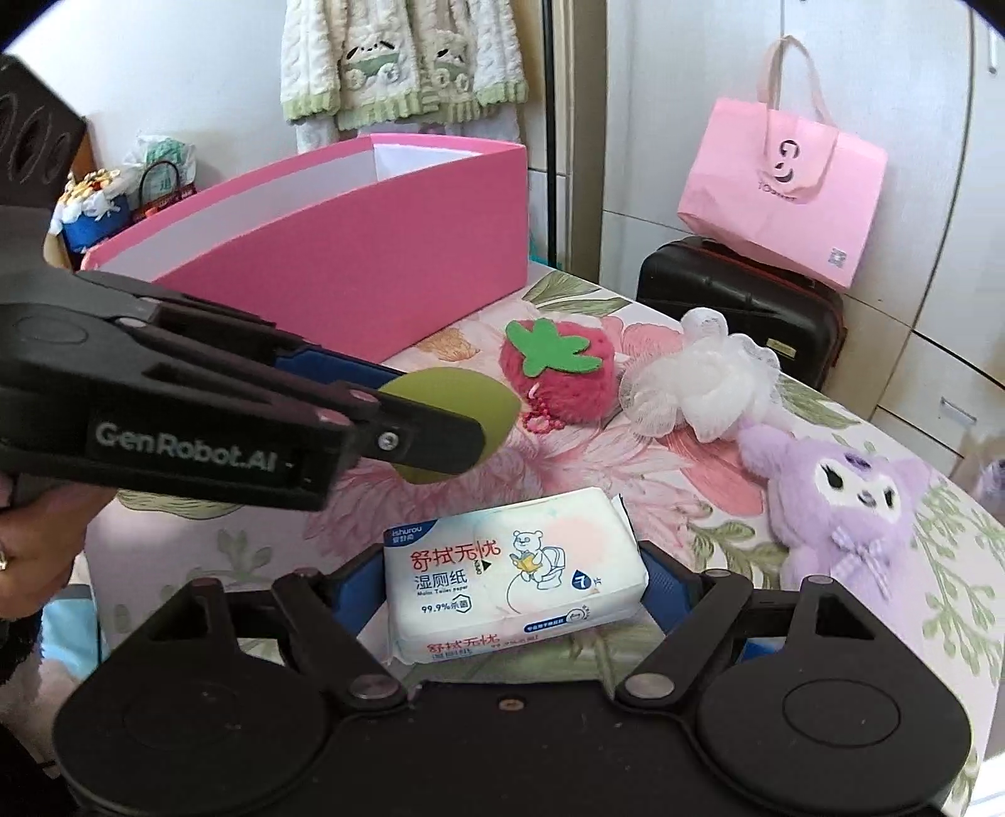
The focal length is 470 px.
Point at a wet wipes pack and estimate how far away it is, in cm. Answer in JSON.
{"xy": [490, 580], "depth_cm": 12.4}
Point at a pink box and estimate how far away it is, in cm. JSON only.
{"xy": [364, 245], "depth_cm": 22.5}
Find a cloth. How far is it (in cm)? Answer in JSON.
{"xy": [689, 494], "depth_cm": 20.3}
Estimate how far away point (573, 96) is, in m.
0.891
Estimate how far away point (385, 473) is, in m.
0.218
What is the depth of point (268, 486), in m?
0.081
